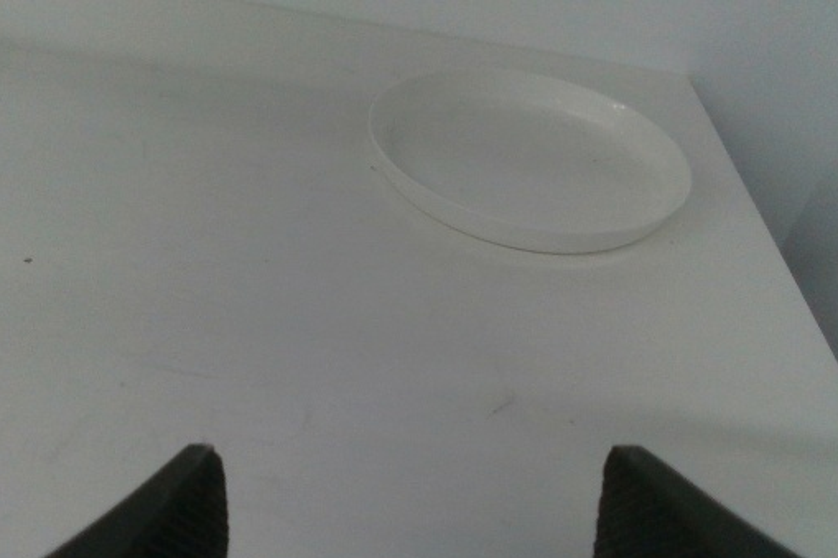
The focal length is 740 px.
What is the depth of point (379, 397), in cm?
28.5
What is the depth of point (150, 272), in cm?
32.7
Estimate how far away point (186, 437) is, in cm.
26.0
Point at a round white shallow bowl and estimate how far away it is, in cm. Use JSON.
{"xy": [522, 157], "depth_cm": 44.5}
